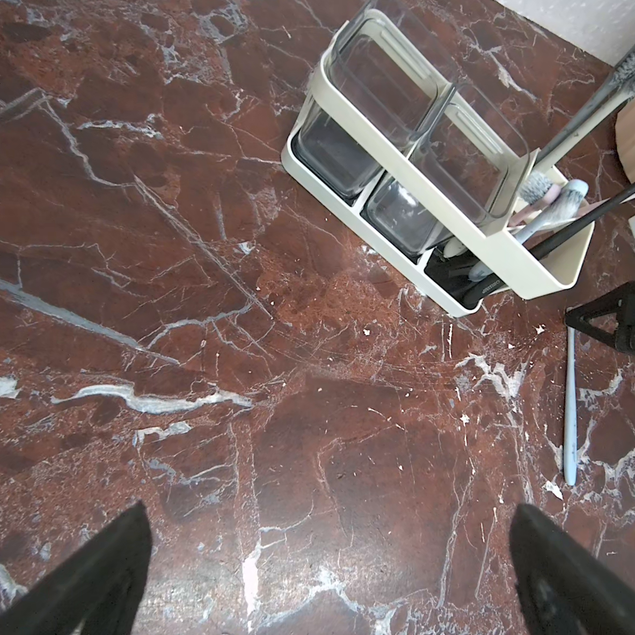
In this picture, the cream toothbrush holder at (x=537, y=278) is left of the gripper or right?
Right
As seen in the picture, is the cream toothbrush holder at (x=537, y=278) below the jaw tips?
No
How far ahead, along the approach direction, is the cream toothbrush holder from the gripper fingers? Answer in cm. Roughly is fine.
18 cm
